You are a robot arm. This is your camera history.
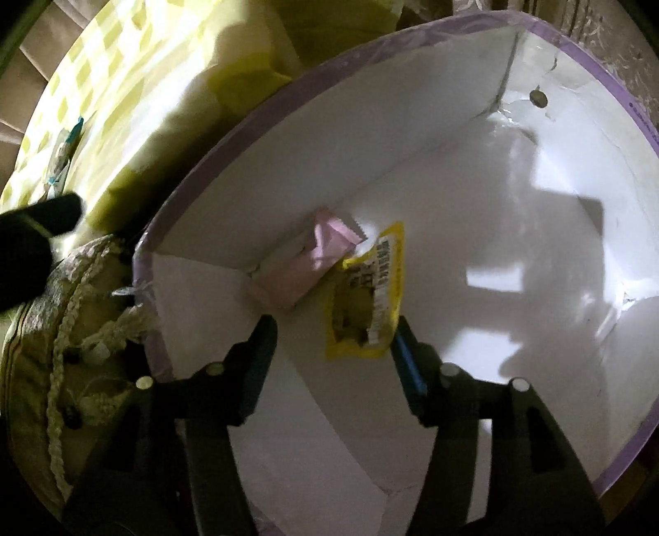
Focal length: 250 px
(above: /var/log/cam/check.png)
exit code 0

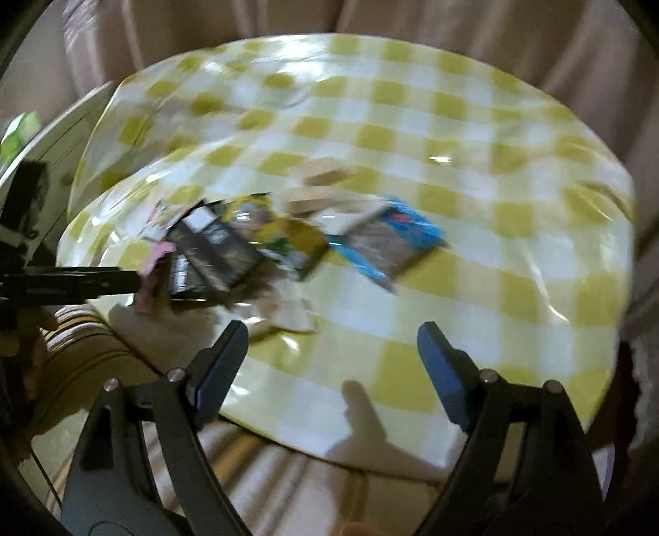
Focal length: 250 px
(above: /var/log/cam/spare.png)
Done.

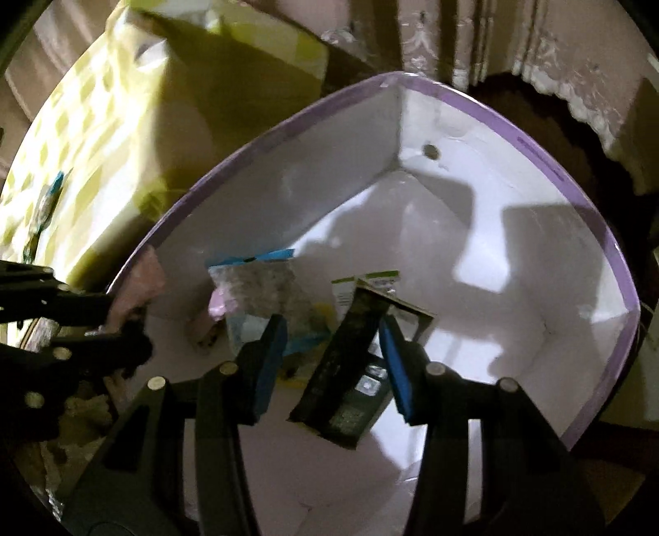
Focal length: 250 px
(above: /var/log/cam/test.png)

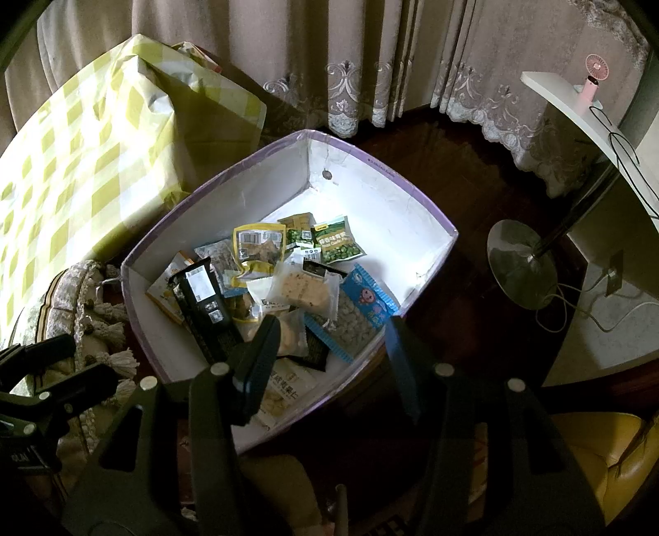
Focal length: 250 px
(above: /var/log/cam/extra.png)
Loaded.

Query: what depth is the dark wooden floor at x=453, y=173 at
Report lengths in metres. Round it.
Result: 1.16
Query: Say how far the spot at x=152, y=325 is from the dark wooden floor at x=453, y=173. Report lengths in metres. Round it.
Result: 1.34
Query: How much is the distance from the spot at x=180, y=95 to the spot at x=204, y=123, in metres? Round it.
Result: 0.08
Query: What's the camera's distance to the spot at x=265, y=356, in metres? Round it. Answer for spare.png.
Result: 0.19
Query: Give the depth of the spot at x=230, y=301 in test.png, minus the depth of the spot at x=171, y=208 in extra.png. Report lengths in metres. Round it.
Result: -0.06
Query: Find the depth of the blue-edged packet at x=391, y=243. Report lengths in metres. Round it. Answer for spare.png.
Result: 0.24
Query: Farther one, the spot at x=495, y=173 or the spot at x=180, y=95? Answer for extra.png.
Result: spot at x=495, y=173
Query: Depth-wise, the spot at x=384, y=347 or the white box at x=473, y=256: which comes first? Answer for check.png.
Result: spot at x=384, y=347
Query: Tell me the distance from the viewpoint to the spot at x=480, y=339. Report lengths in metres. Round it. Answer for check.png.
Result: 0.14
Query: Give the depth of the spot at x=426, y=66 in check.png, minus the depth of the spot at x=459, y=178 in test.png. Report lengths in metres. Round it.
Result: -0.09
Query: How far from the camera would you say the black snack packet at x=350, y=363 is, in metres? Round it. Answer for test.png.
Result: 0.18
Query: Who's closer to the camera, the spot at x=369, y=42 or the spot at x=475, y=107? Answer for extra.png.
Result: spot at x=369, y=42
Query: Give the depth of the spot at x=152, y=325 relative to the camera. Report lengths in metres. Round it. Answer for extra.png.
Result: 0.22
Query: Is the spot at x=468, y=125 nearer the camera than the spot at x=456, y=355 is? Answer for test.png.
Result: Yes
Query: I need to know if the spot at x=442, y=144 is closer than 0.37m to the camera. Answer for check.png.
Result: Yes
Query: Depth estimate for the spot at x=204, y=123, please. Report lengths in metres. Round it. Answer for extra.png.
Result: 0.37
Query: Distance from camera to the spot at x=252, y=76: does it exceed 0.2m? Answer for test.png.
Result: Yes
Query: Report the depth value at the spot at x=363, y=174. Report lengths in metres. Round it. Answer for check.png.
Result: 0.16
